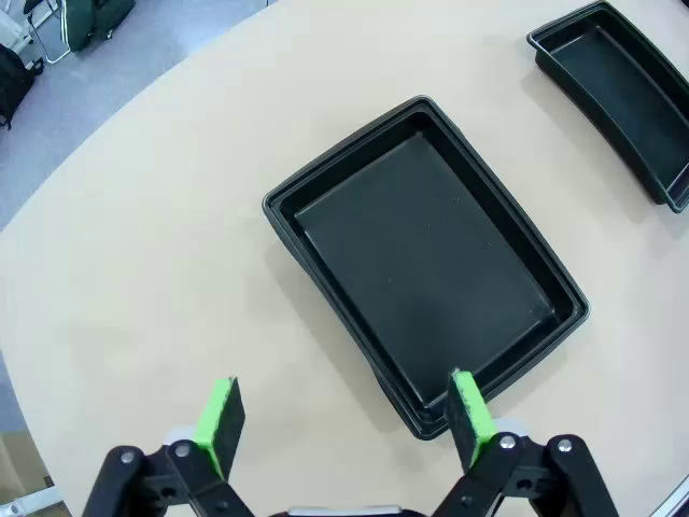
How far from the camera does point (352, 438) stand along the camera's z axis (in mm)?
247

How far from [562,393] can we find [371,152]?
8.65 inches

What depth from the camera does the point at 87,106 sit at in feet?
4.584

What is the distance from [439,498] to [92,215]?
0.372 meters

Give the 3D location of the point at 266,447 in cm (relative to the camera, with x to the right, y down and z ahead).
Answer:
(-5.6, 13.0, 25.2)

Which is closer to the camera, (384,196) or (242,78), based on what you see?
(384,196)

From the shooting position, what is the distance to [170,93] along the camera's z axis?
317 mm

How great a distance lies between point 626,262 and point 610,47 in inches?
8.68

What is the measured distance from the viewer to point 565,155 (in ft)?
0.866

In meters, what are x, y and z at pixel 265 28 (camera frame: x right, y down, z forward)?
(-0.075, -0.224, 0.318)

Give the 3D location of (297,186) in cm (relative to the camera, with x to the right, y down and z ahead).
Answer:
(-3.1, -5.1, 25.3)

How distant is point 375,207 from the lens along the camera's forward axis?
271 mm

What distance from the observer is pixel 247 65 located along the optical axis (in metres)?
0.311

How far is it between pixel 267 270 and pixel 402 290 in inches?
3.78

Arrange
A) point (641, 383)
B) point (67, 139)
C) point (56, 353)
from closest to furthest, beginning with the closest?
point (641, 383)
point (56, 353)
point (67, 139)

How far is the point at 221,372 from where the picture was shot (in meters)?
0.265

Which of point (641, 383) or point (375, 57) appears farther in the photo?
point (375, 57)

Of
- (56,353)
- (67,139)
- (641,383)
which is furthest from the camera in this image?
(67,139)

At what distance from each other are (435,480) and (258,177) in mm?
257

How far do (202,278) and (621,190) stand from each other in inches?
13.33

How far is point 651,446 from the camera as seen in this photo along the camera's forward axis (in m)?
0.213

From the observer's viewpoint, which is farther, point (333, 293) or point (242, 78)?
point (242, 78)

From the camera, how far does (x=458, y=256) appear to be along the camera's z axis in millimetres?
259
